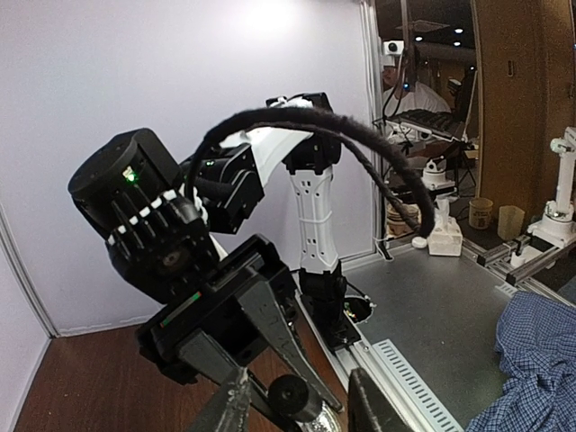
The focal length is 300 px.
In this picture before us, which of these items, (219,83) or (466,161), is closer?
(219,83)

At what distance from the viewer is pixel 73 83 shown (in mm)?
501

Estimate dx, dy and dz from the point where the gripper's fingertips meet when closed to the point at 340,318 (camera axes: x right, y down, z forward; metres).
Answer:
(0.091, 0.140, 0.512)

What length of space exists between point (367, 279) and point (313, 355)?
0.281 meters

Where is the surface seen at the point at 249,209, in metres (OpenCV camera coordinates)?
(-0.040, -0.014, 0.261)

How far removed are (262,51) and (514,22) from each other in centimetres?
250.2

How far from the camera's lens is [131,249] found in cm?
8.8

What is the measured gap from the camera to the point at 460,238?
76.5 centimetres

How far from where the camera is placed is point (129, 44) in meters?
0.513

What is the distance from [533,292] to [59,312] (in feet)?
4.101

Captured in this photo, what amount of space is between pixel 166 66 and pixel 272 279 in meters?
0.598

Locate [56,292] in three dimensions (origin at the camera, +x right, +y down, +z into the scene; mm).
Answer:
(-660, 186, 641)

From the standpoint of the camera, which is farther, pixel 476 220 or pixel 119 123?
pixel 476 220

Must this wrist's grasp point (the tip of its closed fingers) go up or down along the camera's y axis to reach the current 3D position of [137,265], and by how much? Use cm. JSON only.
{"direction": "up", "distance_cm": 4.0}

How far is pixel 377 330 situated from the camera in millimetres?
586

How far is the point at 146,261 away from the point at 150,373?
1.920 ft

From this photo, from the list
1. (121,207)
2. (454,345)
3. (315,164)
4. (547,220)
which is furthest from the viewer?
(547,220)

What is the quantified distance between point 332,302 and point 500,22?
2.775 meters

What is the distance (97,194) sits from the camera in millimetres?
152

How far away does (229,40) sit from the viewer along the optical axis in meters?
0.574

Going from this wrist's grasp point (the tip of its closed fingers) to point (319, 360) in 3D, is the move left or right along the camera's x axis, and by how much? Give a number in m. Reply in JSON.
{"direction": "right", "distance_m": 0.043}

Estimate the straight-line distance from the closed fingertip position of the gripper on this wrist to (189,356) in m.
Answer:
0.070

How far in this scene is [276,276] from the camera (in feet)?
0.589

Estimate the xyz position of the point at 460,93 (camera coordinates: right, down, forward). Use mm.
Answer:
(1808, -1453, 2786)

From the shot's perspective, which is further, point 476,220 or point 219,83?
point 476,220

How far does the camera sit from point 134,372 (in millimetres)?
530

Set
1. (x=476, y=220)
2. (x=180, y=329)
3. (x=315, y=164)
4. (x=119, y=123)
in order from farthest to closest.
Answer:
(x=476, y=220) > (x=119, y=123) > (x=315, y=164) > (x=180, y=329)
